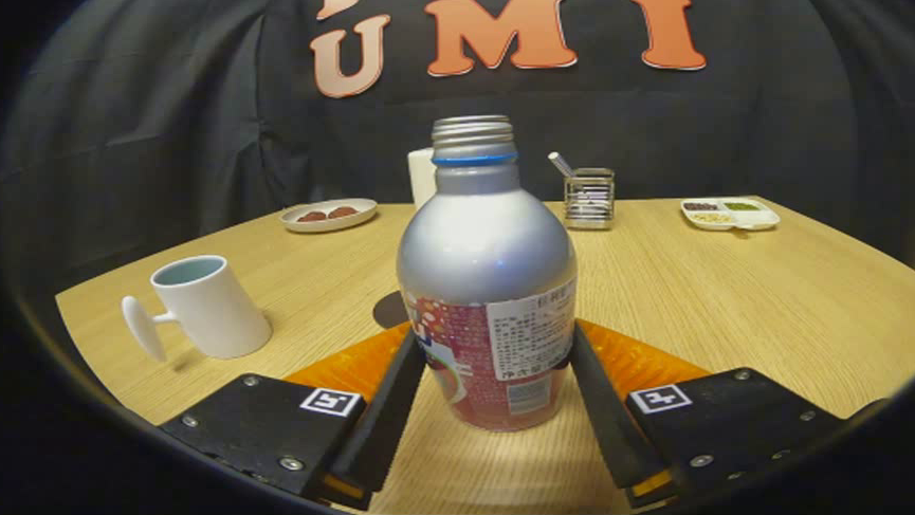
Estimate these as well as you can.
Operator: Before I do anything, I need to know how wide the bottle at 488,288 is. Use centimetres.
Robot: The bottle at 488,288 measures 5.3 cm across.
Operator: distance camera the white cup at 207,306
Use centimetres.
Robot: The distance from the camera to the white cup at 207,306 is 15.4 cm.
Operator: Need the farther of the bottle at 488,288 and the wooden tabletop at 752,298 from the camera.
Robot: In this photo, of the bottle at 488,288 and the wooden tabletop at 752,298, the more distant one is the wooden tabletop.
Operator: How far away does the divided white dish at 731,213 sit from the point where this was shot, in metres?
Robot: Seen from the camera, the divided white dish at 731,213 lies at a depth of 0.408 m.
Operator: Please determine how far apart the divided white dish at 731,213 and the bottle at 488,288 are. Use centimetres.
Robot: As the crow flies, the divided white dish at 731,213 to the bottle at 488,288 is 42.9 cm.
